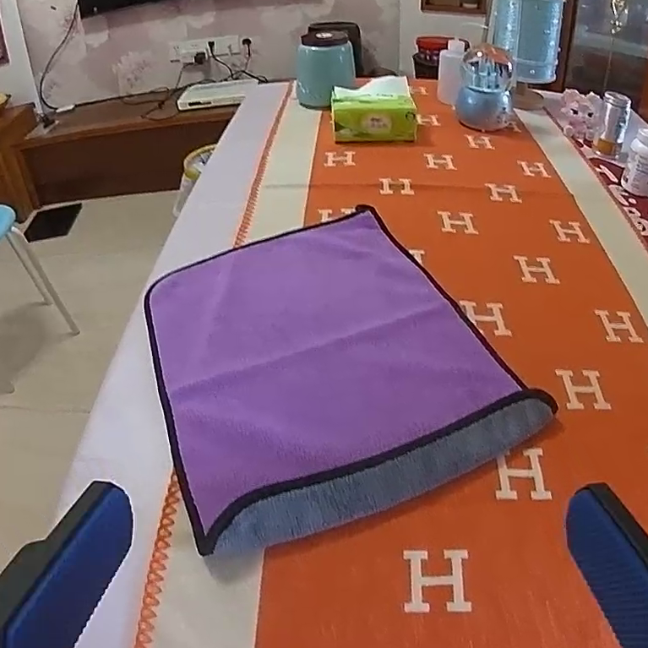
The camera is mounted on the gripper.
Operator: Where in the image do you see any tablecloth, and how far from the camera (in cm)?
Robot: 212,242, 60.6 centimetres
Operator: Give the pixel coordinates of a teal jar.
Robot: 324,68
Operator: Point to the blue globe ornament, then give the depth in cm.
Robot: 484,94, 80.1 centimetres
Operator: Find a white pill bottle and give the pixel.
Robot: 643,161
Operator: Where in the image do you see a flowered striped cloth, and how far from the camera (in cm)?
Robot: not in frame
